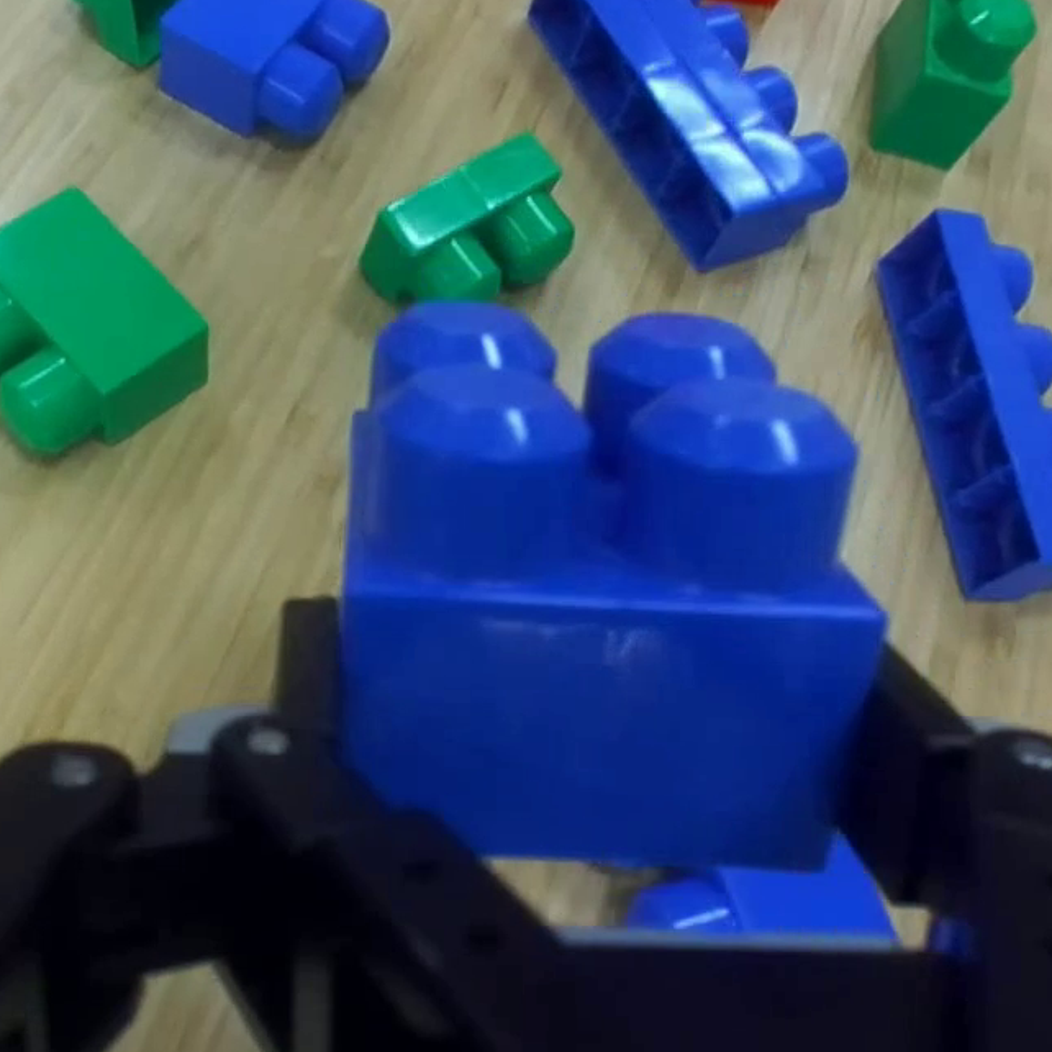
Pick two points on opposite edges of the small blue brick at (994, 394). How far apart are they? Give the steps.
Actual span ≈ 12.6 cm
Endpoints: (941, 210), (1050, 589)
Span in the image = sqrt((1050 - 941)^2 + (589 - 210)^2) = 394 px
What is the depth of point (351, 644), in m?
0.14
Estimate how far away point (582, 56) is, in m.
0.42
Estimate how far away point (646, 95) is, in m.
0.40
